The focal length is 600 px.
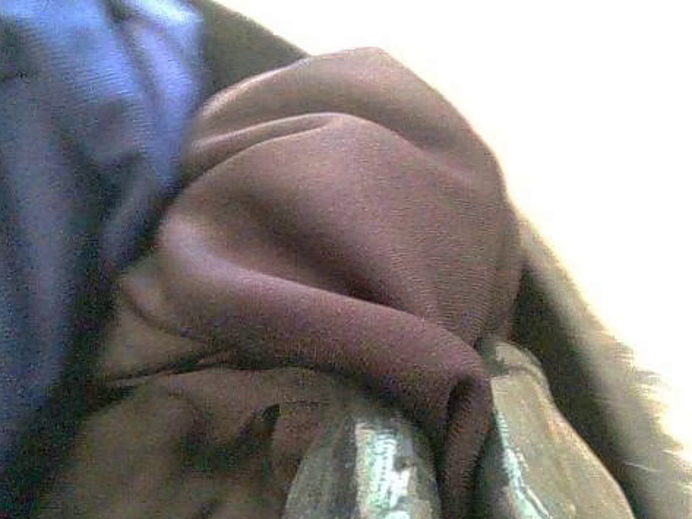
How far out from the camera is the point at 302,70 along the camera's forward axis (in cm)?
11.5

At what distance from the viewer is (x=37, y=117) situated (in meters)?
0.104

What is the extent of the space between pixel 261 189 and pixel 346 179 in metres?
0.013

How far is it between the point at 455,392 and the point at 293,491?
0.022 meters

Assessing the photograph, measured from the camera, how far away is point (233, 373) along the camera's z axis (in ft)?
0.301

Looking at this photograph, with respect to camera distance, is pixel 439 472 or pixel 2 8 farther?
pixel 2 8

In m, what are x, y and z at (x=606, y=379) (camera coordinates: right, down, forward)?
(0.042, 0.019, 0.094)

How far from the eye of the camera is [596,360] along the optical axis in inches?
3.81

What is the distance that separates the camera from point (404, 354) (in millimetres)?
68

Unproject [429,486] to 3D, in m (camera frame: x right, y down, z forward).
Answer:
(0.009, 0.024, 0.061)

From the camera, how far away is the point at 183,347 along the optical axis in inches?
3.83

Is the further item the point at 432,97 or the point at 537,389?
the point at 432,97

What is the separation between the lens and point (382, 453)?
6.2 cm

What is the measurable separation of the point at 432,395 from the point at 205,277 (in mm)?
37

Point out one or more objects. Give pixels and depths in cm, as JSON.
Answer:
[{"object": "dark maroon garment", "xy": [337, 236], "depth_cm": 8.1}]

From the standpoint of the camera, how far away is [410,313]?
3.11 inches

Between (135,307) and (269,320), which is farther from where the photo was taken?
(135,307)

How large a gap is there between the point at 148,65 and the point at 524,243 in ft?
0.249
